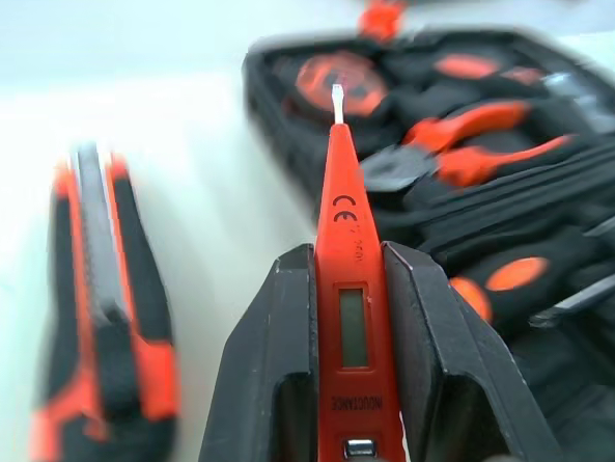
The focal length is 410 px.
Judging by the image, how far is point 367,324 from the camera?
0.262 ft

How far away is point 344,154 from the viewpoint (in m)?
0.11

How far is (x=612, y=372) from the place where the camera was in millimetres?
149

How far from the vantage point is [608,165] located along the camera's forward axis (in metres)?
0.21

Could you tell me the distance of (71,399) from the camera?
0.12 meters

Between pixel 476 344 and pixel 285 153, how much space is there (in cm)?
13.7

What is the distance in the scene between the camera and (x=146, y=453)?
4.42 inches

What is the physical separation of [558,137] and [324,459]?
23.1 centimetres

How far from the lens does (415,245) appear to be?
0.518ft

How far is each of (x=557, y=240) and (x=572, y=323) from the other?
0.04m

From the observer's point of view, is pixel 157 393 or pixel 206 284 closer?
pixel 157 393

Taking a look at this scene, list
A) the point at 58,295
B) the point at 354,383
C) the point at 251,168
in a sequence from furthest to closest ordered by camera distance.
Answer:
1. the point at 251,168
2. the point at 58,295
3. the point at 354,383

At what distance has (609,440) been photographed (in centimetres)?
12.4

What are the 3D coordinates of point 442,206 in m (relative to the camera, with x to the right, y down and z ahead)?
(0.055, -0.010, 0.166)

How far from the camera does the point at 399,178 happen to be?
181 mm

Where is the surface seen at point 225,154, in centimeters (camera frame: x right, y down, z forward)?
(-4.2, -3.9, 21.2)

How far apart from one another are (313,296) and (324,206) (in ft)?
0.09

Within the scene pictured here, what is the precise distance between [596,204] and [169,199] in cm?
19.9

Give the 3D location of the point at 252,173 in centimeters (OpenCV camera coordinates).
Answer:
(-2.7, -2.8, 20.7)

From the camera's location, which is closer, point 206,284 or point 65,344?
point 65,344

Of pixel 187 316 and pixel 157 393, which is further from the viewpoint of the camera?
pixel 187 316

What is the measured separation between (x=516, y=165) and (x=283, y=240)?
0.12 metres

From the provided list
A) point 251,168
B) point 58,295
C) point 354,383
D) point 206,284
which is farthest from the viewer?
point 251,168
